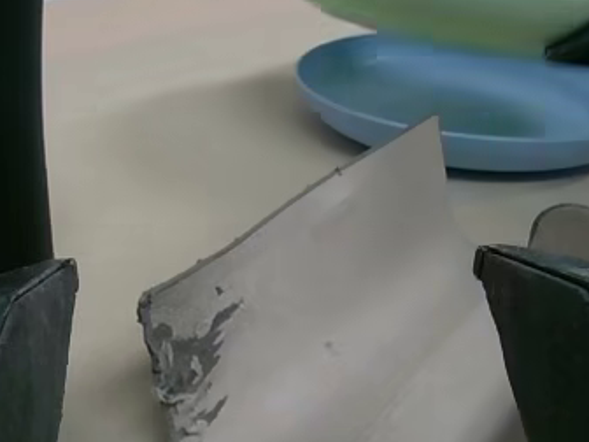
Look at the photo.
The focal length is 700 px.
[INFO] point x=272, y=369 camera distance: 8 inches
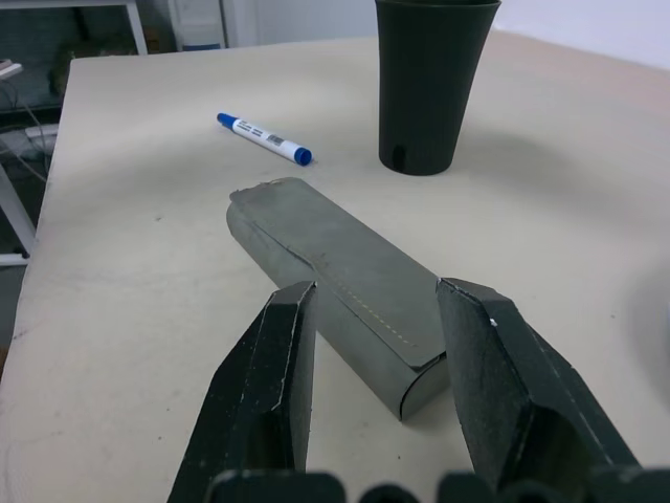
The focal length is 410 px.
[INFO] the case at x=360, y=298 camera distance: 6 inches
